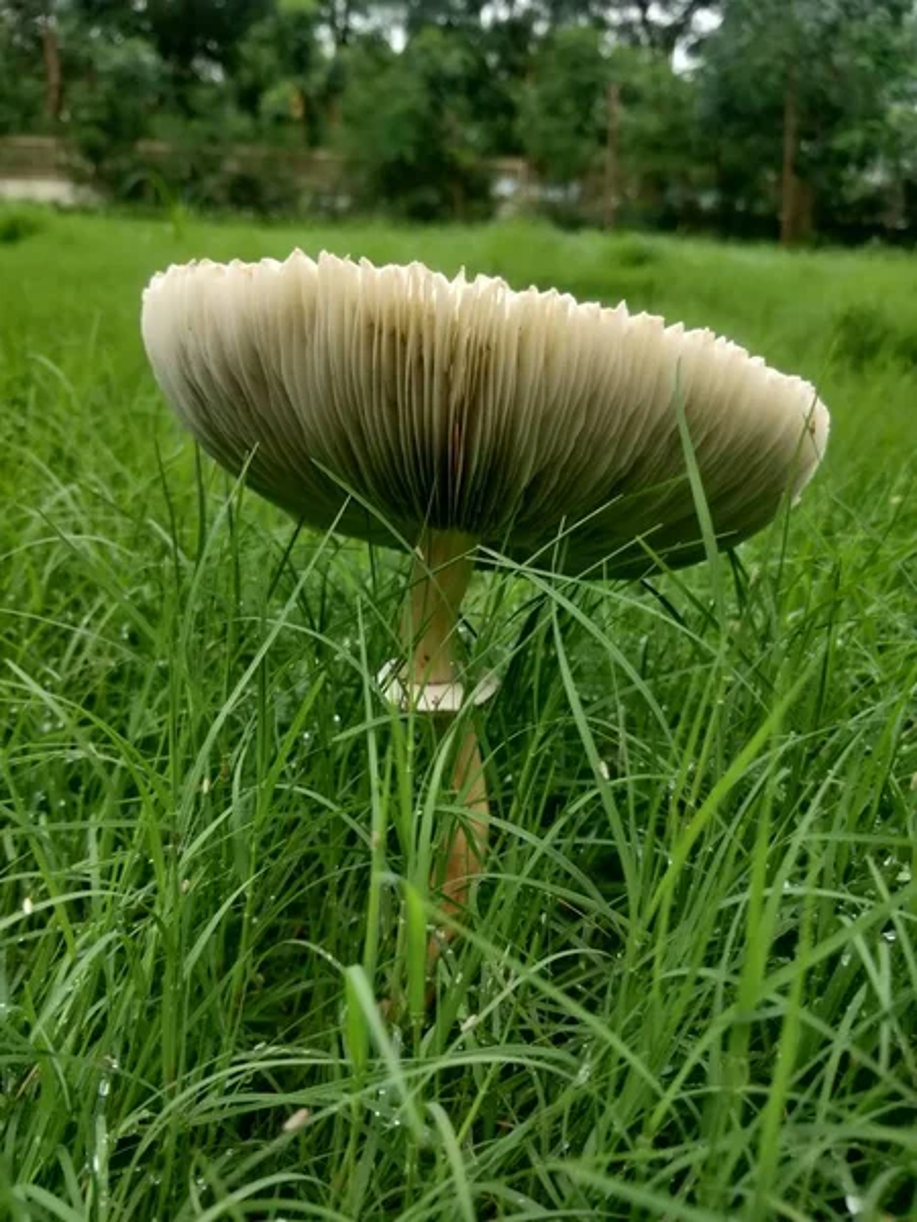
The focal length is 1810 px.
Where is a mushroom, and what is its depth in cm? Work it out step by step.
Position in the image: (473, 434)
Edges: (149, 355), (797, 495)
Size in pixels = √((797 - 149)² + (495 - 355)²) = 663 px
Actual size ≈ 16.2 cm
Depth = focal length · actual size / size in pixels = 1810 · 16.2 / 663 = 44.2 cm
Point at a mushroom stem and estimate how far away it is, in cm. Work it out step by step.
Position in the image: (443, 669)
Edges: (430, 530), (430, 970)
Size in pixels = 970 - 530 = 440 px
Actual size ≈ 11.2 cm
Depth = focal length · actual size / size in pixels = 1810 · 11.2 / 440 = 46.1 cm
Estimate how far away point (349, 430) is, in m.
0.44
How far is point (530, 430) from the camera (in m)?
0.44
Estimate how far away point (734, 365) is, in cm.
43.8
